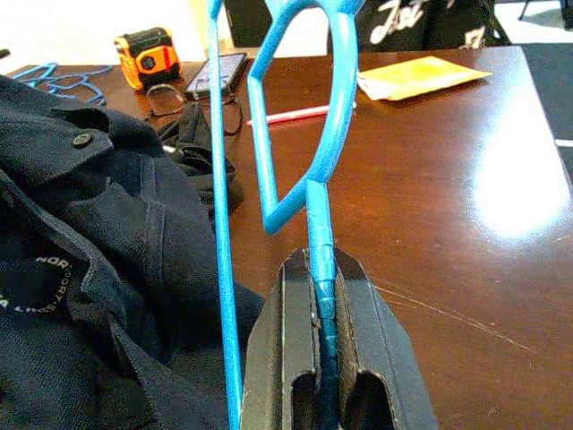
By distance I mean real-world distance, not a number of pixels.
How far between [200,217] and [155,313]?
65 millimetres

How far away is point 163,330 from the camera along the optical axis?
211 mm

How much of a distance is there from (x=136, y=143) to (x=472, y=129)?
32.7cm

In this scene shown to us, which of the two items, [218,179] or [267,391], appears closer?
[267,391]

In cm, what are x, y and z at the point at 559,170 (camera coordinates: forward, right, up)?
(31.1, 23.6, 3.4)

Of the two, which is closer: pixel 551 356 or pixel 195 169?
pixel 551 356

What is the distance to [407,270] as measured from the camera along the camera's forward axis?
0.252 meters

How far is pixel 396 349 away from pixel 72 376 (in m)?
0.160

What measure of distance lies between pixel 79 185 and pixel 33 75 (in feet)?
2.323

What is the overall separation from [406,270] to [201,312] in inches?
5.57

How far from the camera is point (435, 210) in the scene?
295mm

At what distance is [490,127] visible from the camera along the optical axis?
0.375m

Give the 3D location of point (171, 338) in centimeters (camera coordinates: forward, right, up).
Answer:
(21.4, -6.7, -7.6)

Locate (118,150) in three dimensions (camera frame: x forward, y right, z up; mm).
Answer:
(235, -108, 38)

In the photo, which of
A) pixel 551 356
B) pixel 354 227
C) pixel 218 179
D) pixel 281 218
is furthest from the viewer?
pixel 354 227

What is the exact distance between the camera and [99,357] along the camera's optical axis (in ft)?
0.593

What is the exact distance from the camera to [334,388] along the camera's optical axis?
3.01 inches

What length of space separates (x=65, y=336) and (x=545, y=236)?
0.309m

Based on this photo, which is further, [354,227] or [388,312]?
[354,227]

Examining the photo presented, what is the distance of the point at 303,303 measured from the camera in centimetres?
7.9

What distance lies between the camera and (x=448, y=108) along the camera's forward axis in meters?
0.416

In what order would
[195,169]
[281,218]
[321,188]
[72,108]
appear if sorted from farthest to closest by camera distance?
[195,169] > [72,108] > [281,218] > [321,188]

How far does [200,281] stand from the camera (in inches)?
7.85
